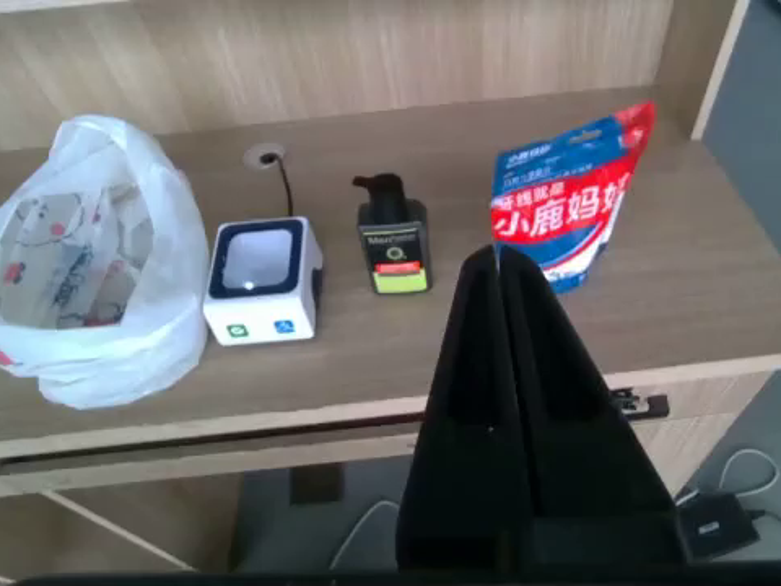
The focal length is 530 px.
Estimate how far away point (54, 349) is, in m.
0.445
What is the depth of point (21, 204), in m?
0.577
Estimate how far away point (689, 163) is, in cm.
69.6
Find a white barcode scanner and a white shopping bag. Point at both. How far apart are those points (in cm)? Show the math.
White barcode scanner: at (262, 279), depth: about 50.6 cm
White shopping bag: at (72, 267), depth: about 59.1 cm
Offset in the image plane: about 24.8 cm
Depth offset = 59.1 - 50.6 = 8.5 cm
Total distance = sqrt(offset in the image plane^2 + depth offset^2) = sqrt(24.8^2 + 8.5^2) = 26.2 cm
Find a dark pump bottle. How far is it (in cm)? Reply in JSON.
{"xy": [392, 241], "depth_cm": 49.9}
